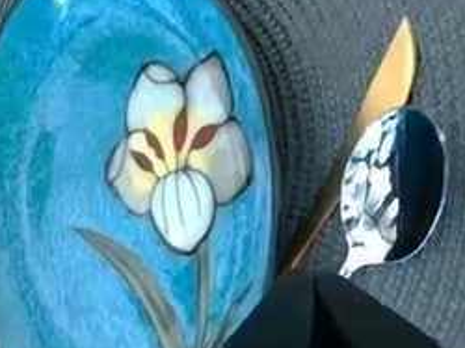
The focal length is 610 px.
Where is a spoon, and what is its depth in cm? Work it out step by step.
Location: (389, 198)
Edges: (392, 108), (392, 261)
Size in the image = 261 - 108 = 153 px
Physical size ≈ 4.6 cm
Depth = focal length · physical size / size in the image = 610 · 4.6 / 153 = 18.3 cm
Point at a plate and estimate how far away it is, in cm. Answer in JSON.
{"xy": [69, 155], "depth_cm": 28.3}
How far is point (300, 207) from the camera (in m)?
0.21
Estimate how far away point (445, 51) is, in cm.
18.3
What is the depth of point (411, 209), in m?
0.17
